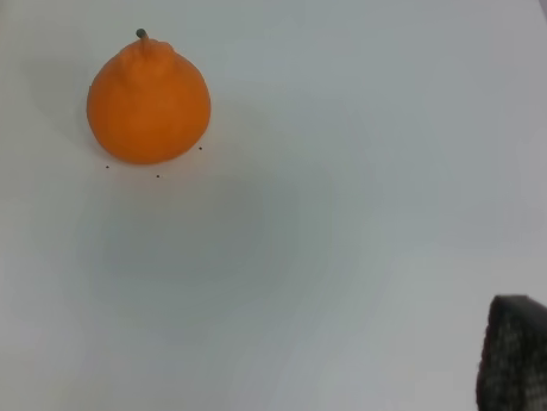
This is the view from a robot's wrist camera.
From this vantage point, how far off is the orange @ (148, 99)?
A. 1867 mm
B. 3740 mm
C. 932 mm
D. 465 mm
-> D.
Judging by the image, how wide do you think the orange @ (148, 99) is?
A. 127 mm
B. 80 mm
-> B.
